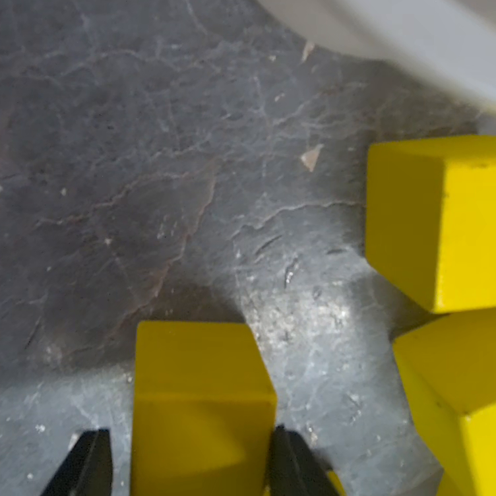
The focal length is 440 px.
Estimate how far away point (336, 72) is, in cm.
10.4
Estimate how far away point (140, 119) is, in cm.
10.2
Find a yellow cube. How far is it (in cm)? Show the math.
Pixel: (198, 372)
Opposite edges: (133, 428), (271, 434)
Size in the image = √((271 - 133)² + (434 - 428)²) = 138 px
Physical size ≈ 2.8 cm
Distance from the camera = focal length × physical size / size in the image = 440 × 2.8 / 138 = 8.9 cm
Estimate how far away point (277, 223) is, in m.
0.110
